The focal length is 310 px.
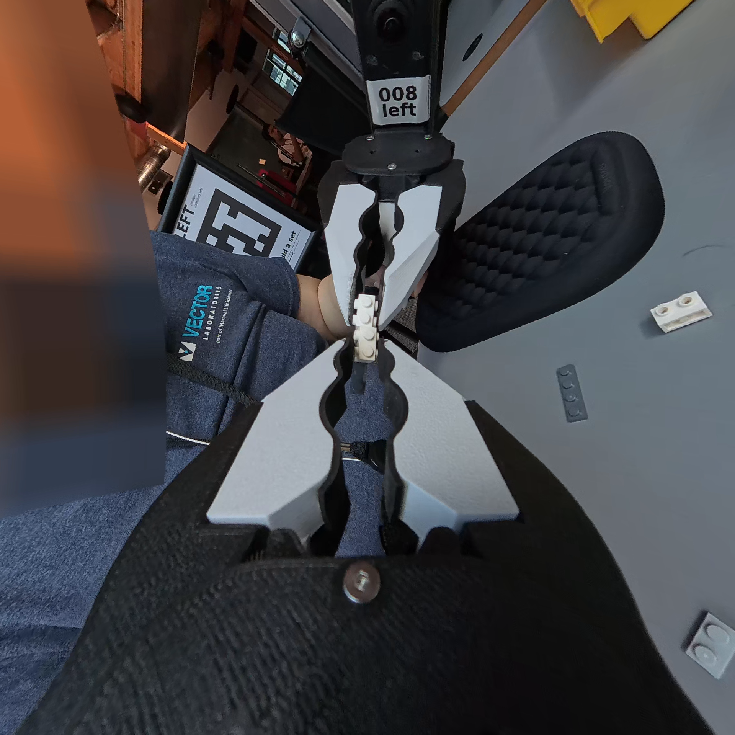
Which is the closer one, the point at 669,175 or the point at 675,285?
the point at 675,285

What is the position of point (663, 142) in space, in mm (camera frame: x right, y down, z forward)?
(172, -130, 179)

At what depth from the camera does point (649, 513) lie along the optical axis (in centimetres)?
12.7

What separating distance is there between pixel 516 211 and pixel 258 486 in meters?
0.260

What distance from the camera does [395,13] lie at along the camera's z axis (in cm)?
15.6

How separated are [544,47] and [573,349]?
1.162 ft

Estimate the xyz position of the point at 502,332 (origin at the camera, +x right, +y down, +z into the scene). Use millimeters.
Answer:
(98, -26, 225)

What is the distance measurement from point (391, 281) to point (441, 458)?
10.2 centimetres

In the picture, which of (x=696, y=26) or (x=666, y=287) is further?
(x=696, y=26)

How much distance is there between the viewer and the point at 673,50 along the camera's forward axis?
196 millimetres

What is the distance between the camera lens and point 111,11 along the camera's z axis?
382.0cm

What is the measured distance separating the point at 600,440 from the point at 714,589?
6.1 centimetres

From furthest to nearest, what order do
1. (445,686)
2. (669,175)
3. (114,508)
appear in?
(114,508) → (669,175) → (445,686)

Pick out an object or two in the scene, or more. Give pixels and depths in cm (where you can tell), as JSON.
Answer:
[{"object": "dark grey plate", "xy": [358, 381]}, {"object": "blue shirt", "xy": [246, 318], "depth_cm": 33.5}]

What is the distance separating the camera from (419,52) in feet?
0.563

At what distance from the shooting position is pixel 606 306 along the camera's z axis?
0.171 metres

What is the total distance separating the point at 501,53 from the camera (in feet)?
1.321

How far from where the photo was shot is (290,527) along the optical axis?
66 mm
